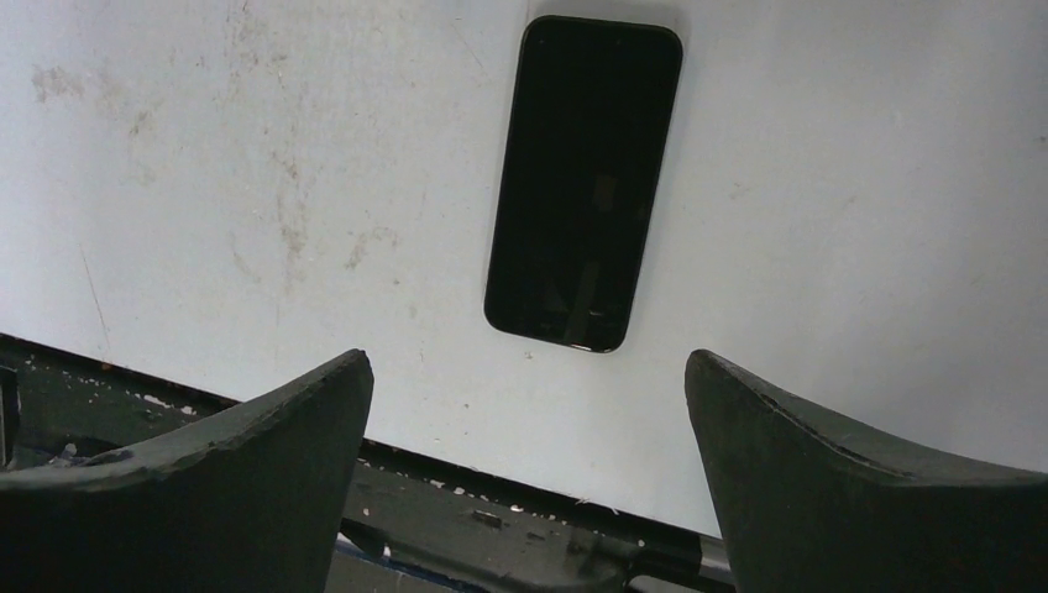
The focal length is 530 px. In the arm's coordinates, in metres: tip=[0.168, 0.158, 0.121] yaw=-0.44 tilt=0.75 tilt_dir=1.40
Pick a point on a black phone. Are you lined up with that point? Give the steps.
Black phone: at (598, 68)
Spot straight below the gripper: (584, 297)
Error right in the image ≈ 0.007 m
Error up in the image ≈ 0.103 m
Image right, in the arm's axes = (cos(yaw), sin(yaw)) = (cos(-0.44), sin(-0.44)) = (0.905, -0.426)
Image up, in the arm's axes = (-sin(yaw), cos(yaw)) = (0.426, 0.905)
Move = error right × image right + error up × image up = 0.007 × (0.905, -0.426) + 0.103 × (0.426, 0.905) = (0.050, 0.090) m
Goal = tip + move = (0.168, 0.158) + (0.050, 0.090) = (0.218, 0.248) m
Distance to move = √(0.050² + 0.090²) = 0.103 m
Lined up (within 0.02 m)? 0.103 ≥ 0.02, so no
